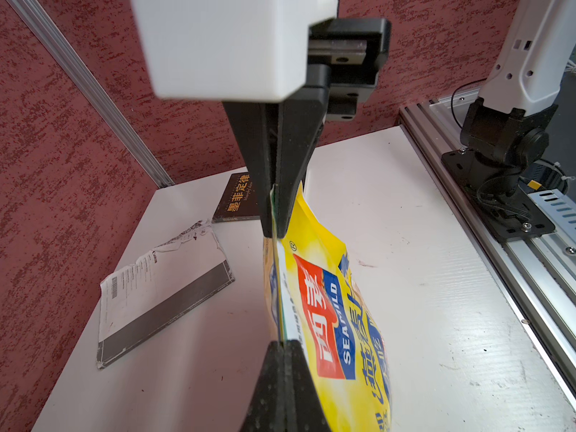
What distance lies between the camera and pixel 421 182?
1.539 ft

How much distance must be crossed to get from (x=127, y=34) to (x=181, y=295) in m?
0.539

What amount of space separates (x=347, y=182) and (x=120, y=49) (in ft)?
1.918

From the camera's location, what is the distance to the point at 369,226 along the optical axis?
0.440 metres

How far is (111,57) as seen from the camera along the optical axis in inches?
21.70

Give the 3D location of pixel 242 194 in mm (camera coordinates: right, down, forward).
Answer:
(-110, -49, 580)

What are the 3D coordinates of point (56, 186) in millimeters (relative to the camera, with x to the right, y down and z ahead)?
(-471, -56, 486)

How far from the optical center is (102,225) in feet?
1.861

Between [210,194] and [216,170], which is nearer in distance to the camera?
[210,194]

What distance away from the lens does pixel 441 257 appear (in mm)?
370

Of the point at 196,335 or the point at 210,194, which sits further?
the point at 210,194

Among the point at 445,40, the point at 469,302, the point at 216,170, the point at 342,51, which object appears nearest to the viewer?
the point at 342,51

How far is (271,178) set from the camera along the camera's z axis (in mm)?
140

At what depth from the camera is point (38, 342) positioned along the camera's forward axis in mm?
416

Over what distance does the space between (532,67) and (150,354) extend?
621 mm

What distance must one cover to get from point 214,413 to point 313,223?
11.32 inches

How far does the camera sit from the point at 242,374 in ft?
1.118

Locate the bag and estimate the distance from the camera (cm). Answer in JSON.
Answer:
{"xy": [330, 318], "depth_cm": 16.3}
